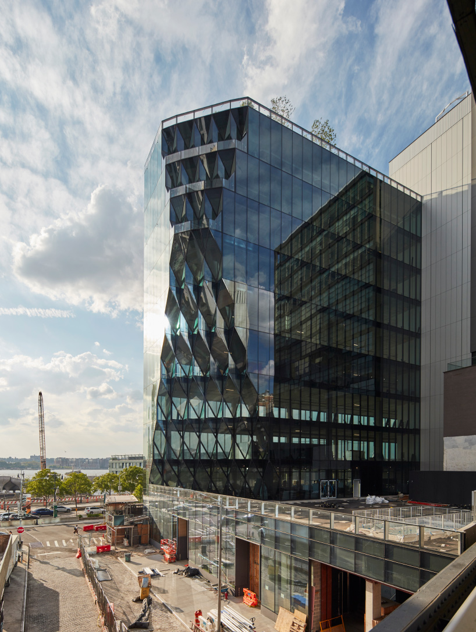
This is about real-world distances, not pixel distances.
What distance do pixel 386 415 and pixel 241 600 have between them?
95.5 ft

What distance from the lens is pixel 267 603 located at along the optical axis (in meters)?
28.9

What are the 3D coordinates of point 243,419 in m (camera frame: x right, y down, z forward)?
(0.54, 10.05, 42.41)

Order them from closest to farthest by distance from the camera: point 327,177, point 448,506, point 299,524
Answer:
point 299,524, point 448,506, point 327,177

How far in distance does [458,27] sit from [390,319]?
2051 inches

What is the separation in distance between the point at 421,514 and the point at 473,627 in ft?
73.4

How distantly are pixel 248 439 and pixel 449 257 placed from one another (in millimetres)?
34594

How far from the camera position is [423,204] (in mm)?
59094

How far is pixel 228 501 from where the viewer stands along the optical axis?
33.8 m

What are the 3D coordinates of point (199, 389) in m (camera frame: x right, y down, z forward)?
(-4.02, 7.69, 45.91)

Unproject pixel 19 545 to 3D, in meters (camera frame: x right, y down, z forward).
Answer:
(-23.71, 24.91, 47.28)

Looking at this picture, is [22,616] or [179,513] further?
[179,513]

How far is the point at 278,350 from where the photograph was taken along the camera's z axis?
145 feet

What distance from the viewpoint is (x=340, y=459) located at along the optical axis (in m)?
47.0

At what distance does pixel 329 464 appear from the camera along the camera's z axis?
46.0 m

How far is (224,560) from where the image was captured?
111 feet

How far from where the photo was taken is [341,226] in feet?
169

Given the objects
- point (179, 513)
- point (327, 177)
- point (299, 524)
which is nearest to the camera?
point (299, 524)

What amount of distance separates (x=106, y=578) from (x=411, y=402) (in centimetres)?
3972

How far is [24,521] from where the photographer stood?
68.4 metres

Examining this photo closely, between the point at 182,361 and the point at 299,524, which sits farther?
the point at 182,361

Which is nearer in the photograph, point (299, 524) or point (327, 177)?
point (299, 524)

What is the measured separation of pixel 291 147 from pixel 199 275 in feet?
58.4
